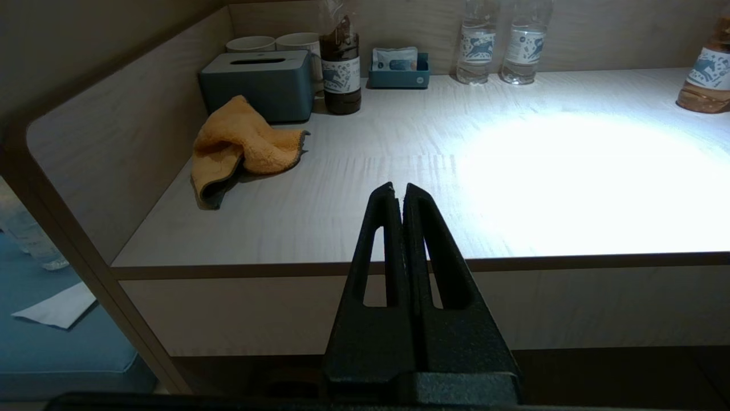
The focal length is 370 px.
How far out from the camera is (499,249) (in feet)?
1.249

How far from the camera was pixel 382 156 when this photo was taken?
52.6cm

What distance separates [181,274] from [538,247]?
0.370 m

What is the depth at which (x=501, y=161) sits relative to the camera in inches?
19.97

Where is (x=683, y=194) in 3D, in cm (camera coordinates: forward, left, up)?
(44.2, -38.0, 1.9)

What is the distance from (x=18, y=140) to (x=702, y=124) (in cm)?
84.6

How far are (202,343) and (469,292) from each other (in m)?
0.460

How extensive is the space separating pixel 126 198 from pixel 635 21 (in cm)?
91.0

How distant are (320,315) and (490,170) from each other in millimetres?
286

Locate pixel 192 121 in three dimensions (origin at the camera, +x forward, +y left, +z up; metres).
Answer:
(0.554, 0.261, 0.133)

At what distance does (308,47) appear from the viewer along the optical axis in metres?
0.647

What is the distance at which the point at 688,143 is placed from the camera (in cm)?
52.9

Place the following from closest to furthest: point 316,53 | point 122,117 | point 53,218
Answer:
1. point 53,218
2. point 122,117
3. point 316,53

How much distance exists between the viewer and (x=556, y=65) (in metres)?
0.761

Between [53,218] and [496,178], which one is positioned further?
[496,178]

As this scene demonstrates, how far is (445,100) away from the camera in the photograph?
2.217 ft

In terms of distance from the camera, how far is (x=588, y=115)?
2.004ft

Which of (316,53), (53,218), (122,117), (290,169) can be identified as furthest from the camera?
(316,53)

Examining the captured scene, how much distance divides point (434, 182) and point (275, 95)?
292mm

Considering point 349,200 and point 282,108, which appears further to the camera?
point 282,108

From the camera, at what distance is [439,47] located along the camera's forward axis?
73.6 cm

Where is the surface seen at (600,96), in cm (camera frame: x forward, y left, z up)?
(66.5, -42.2, 20.5)

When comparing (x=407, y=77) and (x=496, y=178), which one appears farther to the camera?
(x=407, y=77)
